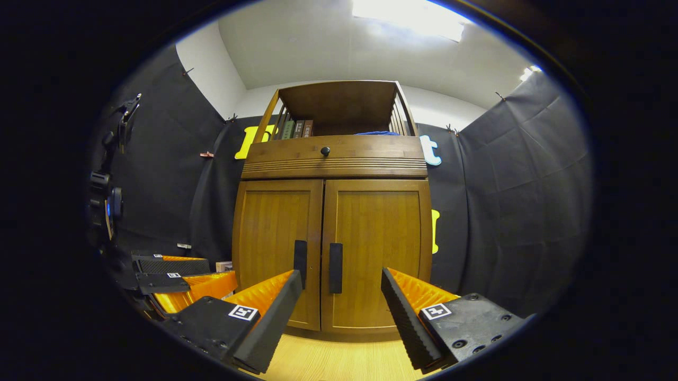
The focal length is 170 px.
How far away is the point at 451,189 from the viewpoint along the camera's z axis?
3.300ft

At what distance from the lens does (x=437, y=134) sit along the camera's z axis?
3.720 feet

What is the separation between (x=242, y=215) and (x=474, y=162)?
138.4 cm

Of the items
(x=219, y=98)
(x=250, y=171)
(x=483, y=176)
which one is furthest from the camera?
(x=219, y=98)

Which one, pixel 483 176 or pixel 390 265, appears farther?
pixel 483 176

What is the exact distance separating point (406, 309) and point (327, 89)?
2.983ft

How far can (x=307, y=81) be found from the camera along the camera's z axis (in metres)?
1.916

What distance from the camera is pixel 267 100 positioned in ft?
5.727

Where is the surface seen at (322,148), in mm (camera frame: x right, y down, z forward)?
(-48, -147, 459)

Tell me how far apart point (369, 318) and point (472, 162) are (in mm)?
1254

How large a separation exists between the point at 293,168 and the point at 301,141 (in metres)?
0.109

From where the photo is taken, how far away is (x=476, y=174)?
89.8 centimetres

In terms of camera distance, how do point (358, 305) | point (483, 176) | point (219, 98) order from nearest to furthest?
1. point (358, 305)
2. point (483, 176)
3. point (219, 98)

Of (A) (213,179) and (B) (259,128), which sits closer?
(B) (259,128)

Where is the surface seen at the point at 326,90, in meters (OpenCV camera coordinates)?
(-0.070, -0.584, 0.690)

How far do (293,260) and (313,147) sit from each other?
35.7 centimetres

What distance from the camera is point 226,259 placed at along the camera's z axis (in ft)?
2.793

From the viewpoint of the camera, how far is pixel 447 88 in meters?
1.637

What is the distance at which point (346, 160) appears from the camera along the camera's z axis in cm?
46.0

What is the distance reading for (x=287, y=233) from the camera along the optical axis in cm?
41.8

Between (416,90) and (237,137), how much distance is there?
92.06 inches

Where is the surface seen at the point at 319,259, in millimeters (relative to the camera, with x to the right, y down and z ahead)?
(-51, 184, 393)

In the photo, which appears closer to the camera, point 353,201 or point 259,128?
point 353,201
